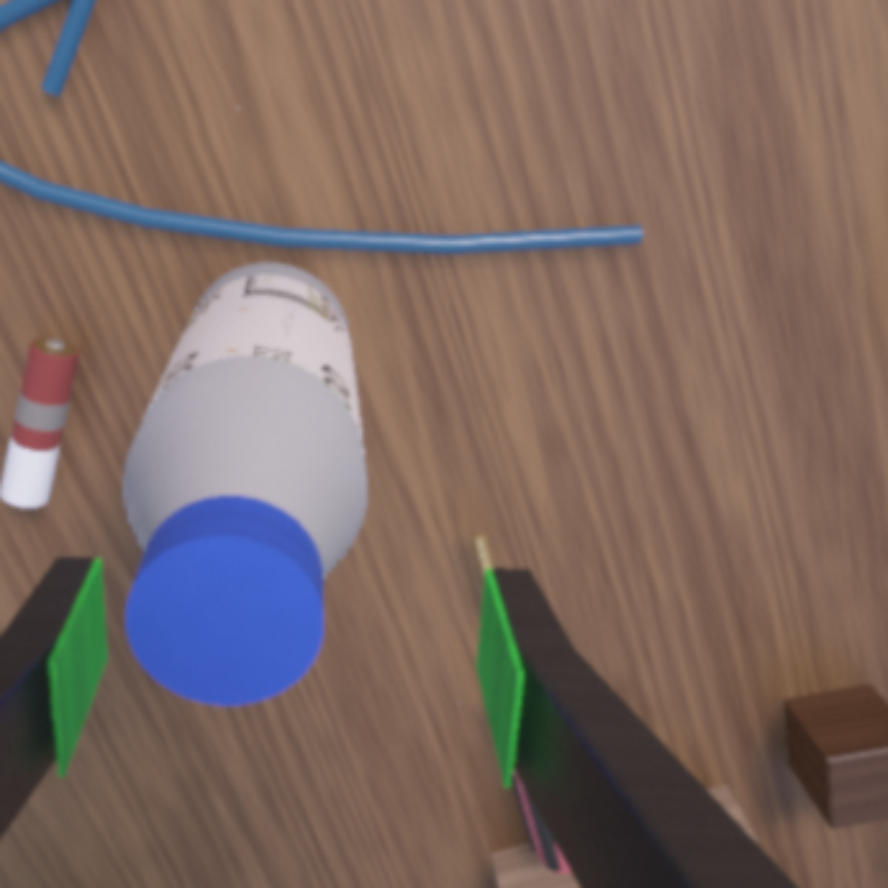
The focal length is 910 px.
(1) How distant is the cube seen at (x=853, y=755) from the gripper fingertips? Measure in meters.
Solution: Approx. 0.233 m.
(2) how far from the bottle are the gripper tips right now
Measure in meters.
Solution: Approx. 0.022 m.
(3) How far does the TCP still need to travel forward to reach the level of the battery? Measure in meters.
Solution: Approx. 0.114 m.
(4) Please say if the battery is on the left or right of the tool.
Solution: Left.
